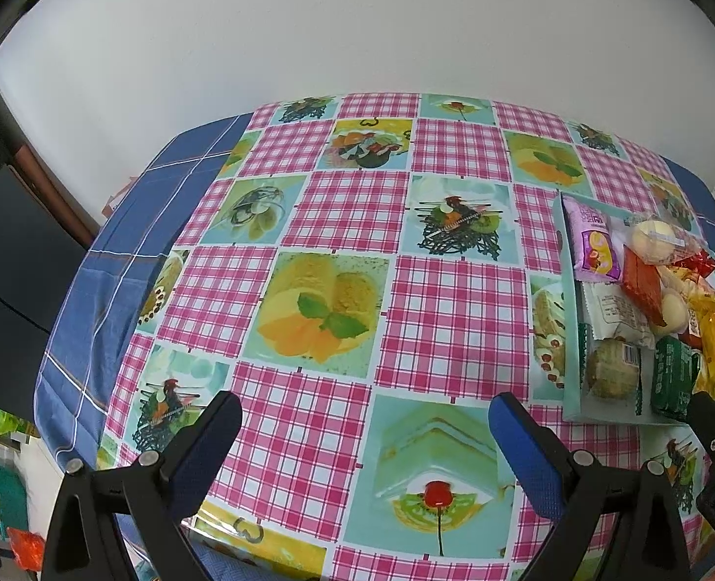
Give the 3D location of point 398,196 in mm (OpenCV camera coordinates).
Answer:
(44, -104, 319)

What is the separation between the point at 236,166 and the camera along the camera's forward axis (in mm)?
408

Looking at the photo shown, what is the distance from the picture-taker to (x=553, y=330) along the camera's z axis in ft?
0.709

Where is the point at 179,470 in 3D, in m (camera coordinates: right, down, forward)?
(-0.047, 0.046, 0.058)

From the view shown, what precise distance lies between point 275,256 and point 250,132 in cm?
29.7

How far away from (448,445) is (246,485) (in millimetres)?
155

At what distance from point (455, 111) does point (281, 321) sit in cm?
38.7

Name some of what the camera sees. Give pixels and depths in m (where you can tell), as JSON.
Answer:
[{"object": "purple packet", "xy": [593, 239], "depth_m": 0.210}, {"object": "shallow pale-green box", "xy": [568, 315], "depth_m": 0.207}, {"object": "green packet", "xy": [672, 379]}]

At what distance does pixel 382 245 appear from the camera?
0.287m

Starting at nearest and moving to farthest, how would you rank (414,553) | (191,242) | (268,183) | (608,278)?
(414,553) < (608,278) < (191,242) < (268,183)

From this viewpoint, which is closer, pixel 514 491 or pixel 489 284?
pixel 514 491

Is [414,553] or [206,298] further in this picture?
[206,298]

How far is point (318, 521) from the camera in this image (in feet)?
0.535

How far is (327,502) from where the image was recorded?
0.172 meters

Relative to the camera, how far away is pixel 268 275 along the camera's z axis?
29.1 cm

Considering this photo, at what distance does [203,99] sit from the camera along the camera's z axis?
1.629 feet

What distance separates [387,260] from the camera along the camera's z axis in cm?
27.7

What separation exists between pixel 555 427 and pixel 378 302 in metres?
0.181
